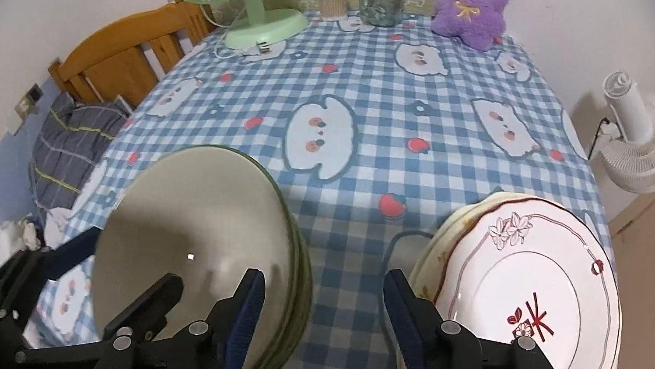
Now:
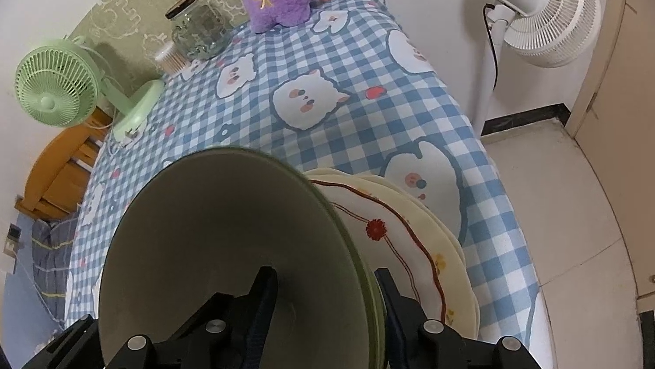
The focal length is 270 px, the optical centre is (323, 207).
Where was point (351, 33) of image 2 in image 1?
[532, 89]
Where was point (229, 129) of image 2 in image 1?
[427, 109]
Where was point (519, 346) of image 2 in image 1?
on the gripper
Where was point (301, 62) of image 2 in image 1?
[493, 89]
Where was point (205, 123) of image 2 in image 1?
[389, 86]
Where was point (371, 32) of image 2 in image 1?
[549, 100]
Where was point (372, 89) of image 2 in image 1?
[554, 151]
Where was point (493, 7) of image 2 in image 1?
[608, 122]
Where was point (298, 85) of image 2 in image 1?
[496, 109]
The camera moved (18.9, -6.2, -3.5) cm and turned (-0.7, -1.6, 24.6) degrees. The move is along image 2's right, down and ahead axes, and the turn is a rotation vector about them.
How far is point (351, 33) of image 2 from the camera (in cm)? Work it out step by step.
Same point in image 1: (532, 89)
Lens distortion: too large to triangulate
Depth: about 32.2 cm
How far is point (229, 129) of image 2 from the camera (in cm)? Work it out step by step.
Same point in image 1: (427, 109)
Lens distortion: too large to triangulate
Depth: about 31.7 cm
